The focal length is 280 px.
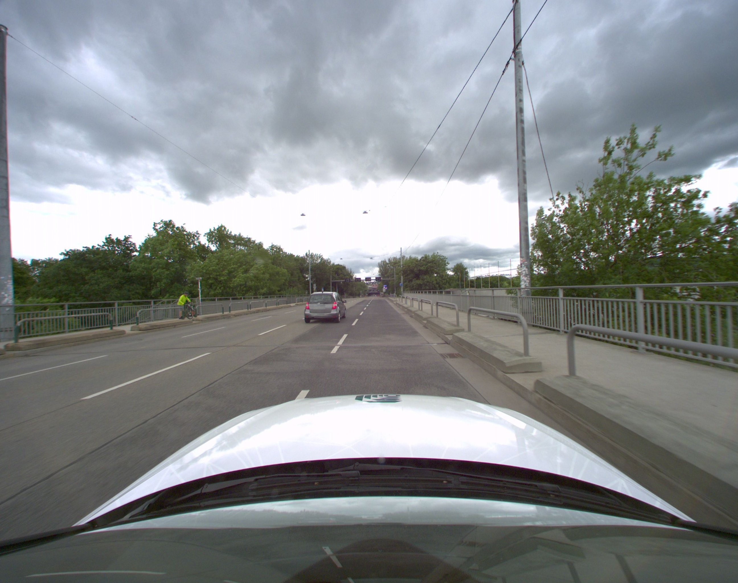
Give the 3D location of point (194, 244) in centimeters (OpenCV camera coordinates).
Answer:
(-2876, -714, 4424)

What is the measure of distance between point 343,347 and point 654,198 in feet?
32.1

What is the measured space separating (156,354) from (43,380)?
2150mm

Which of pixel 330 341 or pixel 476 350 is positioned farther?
pixel 330 341

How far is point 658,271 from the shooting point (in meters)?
8.58

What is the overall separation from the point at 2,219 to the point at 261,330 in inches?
410

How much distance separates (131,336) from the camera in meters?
11.5

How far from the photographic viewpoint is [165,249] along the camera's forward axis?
1530 inches

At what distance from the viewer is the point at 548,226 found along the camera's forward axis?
35.1 feet

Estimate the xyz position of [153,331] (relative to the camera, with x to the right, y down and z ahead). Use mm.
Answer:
(-10421, 1936, 13033)

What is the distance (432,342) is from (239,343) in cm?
586

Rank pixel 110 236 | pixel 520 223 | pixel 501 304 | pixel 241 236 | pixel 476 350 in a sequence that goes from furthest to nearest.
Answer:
pixel 241 236
pixel 110 236
pixel 501 304
pixel 520 223
pixel 476 350

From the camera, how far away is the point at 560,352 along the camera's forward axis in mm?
5625

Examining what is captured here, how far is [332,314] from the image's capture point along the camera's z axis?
12912 mm

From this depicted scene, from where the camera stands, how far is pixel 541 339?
6990mm

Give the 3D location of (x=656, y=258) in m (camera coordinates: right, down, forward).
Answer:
(9.03, -1.00, 8.83)

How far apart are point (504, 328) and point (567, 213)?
18.4 ft

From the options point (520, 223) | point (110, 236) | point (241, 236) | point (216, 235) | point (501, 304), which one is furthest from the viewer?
point (241, 236)

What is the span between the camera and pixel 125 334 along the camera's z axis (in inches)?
457

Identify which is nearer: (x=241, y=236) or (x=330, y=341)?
(x=330, y=341)

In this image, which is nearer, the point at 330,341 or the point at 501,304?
the point at 330,341

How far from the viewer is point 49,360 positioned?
722 centimetres

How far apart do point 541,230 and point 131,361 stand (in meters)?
13.6
